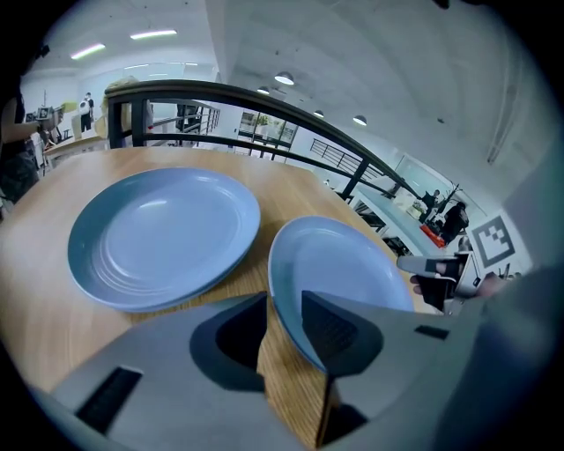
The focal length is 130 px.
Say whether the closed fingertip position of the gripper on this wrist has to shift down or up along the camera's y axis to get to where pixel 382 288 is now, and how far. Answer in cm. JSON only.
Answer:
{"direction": "down", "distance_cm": 4.0}

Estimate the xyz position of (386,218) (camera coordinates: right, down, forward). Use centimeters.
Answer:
(65.2, -5.2, 70.4)

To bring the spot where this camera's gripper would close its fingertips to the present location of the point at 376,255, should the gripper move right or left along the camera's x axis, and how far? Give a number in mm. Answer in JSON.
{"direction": "right", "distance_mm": 151}

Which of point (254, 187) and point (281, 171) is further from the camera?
point (281, 171)

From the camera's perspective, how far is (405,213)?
3.348ft

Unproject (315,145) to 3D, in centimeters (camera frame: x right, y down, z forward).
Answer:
(177.2, -425.5, 618.9)

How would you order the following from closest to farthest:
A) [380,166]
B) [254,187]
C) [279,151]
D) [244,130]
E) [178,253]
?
1. [178,253]
2. [254,187]
3. [279,151]
4. [380,166]
5. [244,130]

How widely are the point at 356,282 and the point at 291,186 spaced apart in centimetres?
31.3

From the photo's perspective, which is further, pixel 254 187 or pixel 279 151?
pixel 279 151

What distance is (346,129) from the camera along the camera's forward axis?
4.470m

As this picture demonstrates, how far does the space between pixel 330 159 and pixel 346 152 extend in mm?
913

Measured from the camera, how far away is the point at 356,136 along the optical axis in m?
4.319

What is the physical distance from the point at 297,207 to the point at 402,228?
0.783 meters

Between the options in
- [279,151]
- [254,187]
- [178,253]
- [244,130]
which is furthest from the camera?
[244,130]

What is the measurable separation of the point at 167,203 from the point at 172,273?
0.408 feet

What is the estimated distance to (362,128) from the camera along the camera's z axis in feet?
12.890

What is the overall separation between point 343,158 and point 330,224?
20.980 ft

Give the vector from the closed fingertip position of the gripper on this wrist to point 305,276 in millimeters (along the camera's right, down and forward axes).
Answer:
(19, 4, 39)

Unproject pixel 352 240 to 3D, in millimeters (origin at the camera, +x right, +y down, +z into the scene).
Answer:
(120, 22, 209)

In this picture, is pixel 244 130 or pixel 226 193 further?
pixel 244 130

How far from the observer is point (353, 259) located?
0.623ft

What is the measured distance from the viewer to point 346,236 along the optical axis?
212 mm

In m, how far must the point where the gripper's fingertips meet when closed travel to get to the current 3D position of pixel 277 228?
0.130

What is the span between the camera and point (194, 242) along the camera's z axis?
145 millimetres

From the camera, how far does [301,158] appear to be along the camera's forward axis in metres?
0.731

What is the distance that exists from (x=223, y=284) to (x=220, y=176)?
190mm

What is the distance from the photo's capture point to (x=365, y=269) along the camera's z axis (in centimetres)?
18.3
